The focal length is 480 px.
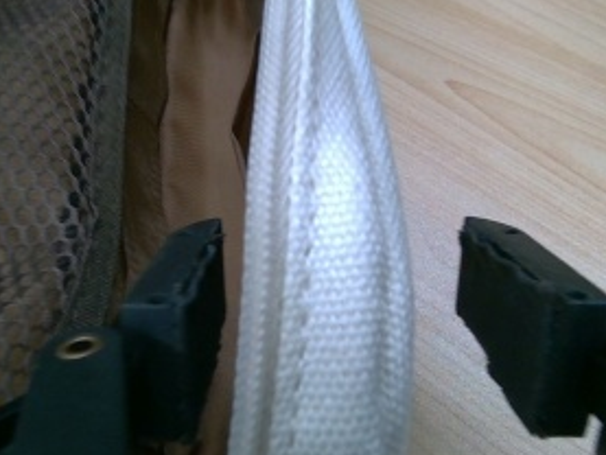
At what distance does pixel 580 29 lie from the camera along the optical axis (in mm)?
190

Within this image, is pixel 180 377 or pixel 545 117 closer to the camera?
pixel 180 377

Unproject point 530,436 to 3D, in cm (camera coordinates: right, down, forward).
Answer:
(6.1, 5.6, 12.8)

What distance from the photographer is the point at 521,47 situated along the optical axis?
0.618ft

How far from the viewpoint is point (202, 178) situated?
0.171 m

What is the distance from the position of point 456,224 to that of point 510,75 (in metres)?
0.070

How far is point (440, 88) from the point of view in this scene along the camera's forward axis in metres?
0.182

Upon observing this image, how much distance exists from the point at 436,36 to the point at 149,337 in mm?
174

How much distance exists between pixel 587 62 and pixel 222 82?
143mm

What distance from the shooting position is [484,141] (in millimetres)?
170

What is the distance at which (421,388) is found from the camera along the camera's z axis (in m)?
0.135

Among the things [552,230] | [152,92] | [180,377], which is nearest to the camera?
[180,377]

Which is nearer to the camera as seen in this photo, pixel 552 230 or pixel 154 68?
pixel 552 230

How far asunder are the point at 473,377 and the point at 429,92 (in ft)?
0.343

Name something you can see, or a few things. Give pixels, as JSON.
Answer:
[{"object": "case", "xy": [327, 285]}]

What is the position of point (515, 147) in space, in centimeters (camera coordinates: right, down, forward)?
(7.5, -2.8, 16.8)

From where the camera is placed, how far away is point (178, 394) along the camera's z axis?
2.82 inches

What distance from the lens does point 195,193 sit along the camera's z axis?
169mm
